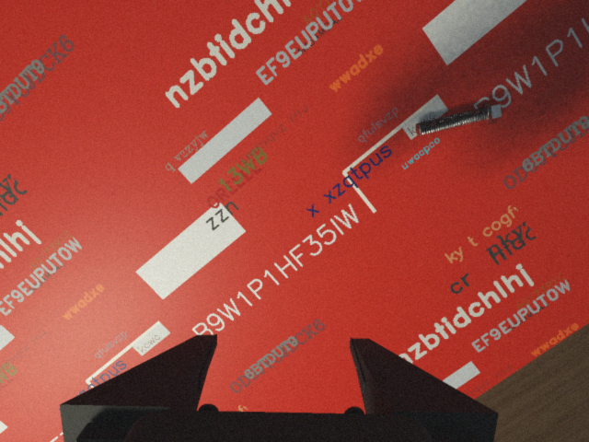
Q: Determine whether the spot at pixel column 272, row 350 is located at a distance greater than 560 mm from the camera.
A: no
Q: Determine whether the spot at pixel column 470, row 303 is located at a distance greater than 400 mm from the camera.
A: no
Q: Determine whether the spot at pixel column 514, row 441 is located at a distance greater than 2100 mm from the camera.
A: no
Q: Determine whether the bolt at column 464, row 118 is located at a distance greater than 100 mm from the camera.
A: yes
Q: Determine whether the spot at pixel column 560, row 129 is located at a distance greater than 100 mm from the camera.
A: yes
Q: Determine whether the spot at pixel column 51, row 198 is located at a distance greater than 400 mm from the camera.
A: no
